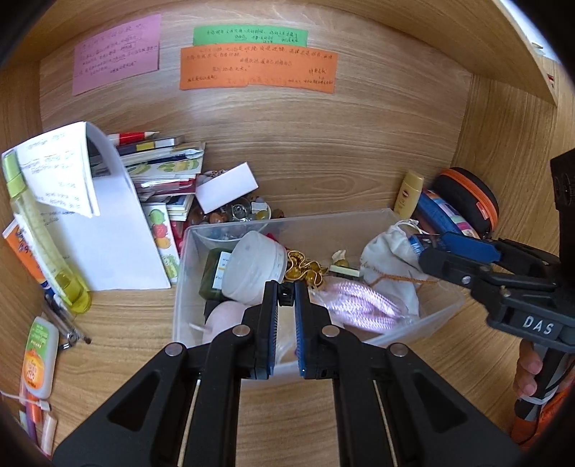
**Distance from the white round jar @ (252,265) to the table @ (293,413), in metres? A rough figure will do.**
0.14 metres

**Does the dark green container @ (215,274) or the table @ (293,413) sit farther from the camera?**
The dark green container

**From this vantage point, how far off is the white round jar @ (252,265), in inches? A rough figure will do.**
7 inches

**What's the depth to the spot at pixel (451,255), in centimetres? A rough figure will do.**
11 centimetres

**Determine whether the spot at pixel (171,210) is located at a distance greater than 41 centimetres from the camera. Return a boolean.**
False

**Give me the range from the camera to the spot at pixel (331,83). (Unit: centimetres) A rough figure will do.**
25 centimetres

